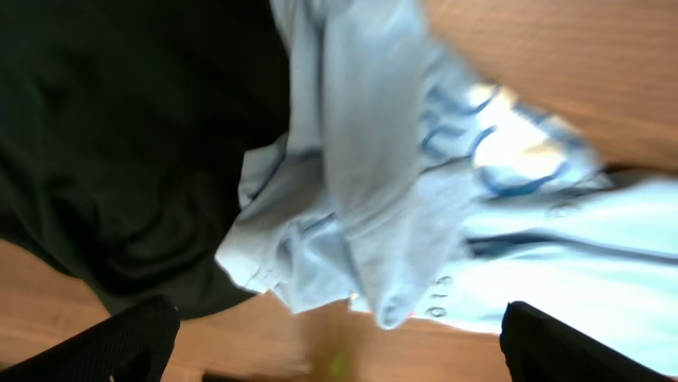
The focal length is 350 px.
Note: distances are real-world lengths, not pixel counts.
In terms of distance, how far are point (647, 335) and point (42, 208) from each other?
0.497 meters

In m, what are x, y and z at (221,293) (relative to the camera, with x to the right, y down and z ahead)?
(-0.104, 0.089, 0.301)

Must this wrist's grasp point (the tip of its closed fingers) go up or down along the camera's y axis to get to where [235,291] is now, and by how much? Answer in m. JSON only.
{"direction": "down", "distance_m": 0.053}

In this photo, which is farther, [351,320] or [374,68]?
[351,320]

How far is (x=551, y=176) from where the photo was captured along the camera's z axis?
0.231 m

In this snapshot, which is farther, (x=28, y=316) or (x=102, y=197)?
(x=28, y=316)

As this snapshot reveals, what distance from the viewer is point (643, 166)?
222 mm

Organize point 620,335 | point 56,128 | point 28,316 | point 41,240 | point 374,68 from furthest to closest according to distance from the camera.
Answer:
point 28,316, point 620,335, point 41,240, point 56,128, point 374,68

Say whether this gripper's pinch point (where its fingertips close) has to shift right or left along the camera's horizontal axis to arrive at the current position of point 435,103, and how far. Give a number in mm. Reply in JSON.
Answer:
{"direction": "right", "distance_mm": 59}

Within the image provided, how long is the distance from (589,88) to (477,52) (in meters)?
0.071

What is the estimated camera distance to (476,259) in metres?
0.270

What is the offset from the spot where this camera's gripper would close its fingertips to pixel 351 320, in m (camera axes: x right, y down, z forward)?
(0.011, 0.088, 0.229)

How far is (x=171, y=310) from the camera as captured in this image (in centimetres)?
9.5

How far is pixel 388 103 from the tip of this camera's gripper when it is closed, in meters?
0.132

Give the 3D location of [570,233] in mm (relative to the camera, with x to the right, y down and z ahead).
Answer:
(170, 31, 253)

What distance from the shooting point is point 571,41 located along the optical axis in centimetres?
18.9

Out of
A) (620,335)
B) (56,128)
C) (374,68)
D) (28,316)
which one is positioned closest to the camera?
(374,68)

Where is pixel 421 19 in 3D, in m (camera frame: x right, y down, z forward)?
(0.044, -0.094, 0.187)

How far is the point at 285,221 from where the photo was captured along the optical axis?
0.691ft

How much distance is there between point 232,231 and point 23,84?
0.511 feet

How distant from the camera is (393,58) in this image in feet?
0.617

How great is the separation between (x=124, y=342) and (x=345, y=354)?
0.313m

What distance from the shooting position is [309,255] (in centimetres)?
23.3

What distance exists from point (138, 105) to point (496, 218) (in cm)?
25.1

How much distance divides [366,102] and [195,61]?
0.327 ft

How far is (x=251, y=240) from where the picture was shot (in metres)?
0.212

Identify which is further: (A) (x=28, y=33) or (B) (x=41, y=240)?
(B) (x=41, y=240)
